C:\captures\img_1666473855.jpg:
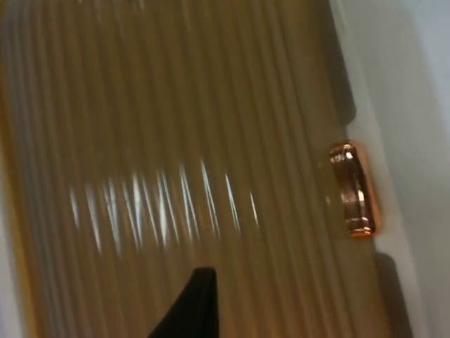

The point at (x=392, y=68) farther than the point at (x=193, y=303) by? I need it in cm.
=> around 16.7 cm
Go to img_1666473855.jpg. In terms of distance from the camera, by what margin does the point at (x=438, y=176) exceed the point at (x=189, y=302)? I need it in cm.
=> around 15.8 cm
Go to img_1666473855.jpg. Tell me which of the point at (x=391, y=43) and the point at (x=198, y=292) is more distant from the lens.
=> the point at (x=391, y=43)
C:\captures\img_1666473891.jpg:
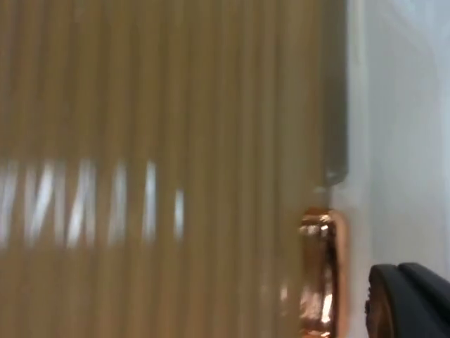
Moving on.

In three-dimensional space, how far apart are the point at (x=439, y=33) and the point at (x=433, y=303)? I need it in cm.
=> around 22.5 cm
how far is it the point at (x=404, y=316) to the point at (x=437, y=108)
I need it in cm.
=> around 20.8 cm
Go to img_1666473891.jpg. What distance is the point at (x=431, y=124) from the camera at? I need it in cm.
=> around 25.7 cm
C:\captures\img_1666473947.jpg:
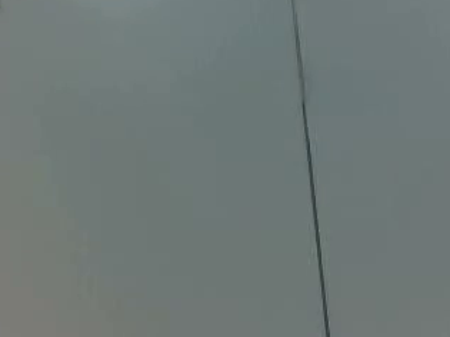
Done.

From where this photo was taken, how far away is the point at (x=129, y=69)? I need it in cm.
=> around 88.3 cm
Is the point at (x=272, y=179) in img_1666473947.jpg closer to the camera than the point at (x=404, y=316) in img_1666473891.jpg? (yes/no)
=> no
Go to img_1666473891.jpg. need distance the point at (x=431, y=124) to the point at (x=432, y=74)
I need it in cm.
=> around 3.4 cm
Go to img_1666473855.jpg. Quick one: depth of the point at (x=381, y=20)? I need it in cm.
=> around 27.1 cm
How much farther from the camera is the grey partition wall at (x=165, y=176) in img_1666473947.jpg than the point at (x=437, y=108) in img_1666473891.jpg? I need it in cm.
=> 61.7 cm
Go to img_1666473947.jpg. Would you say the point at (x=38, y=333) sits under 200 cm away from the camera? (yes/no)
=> yes
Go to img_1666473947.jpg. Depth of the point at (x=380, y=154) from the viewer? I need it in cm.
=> around 82.5 cm
